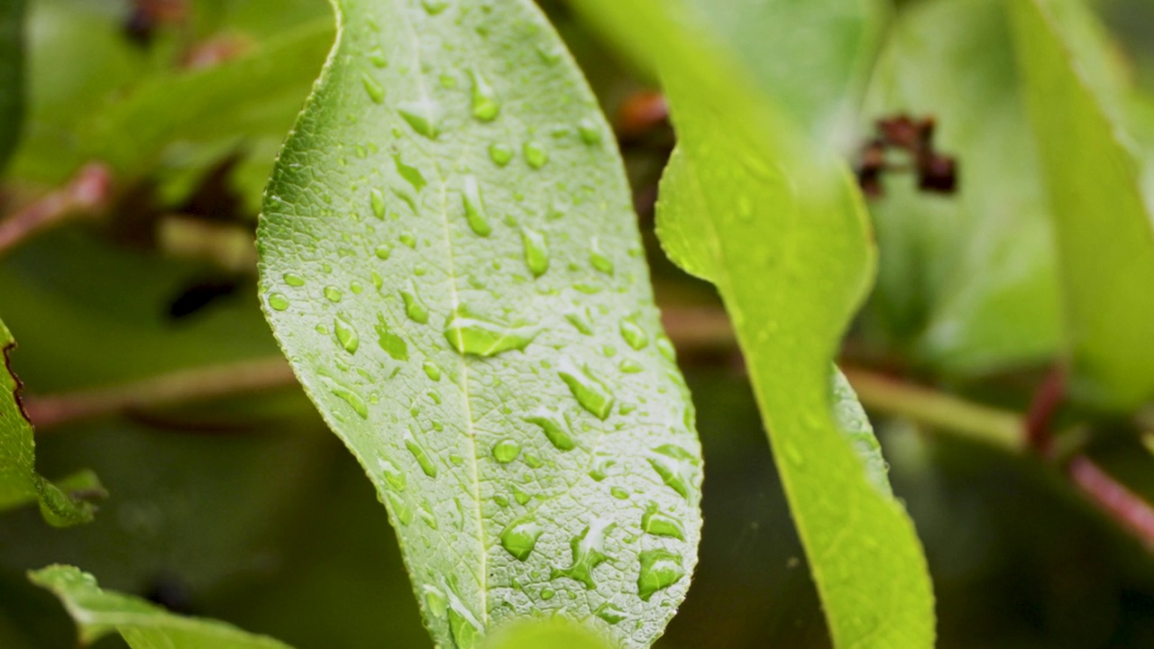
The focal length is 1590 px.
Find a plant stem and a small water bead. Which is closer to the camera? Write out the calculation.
Plant stem: at (160, 390), depth ≈ 18.7 cm
Small water bead: at (486, 336), depth ≈ 11.9 cm
Compare the depths: 11.9 < 18.7
Closer: small water bead
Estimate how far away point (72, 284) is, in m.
0.21
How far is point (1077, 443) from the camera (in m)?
0.18
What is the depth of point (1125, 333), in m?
0.17
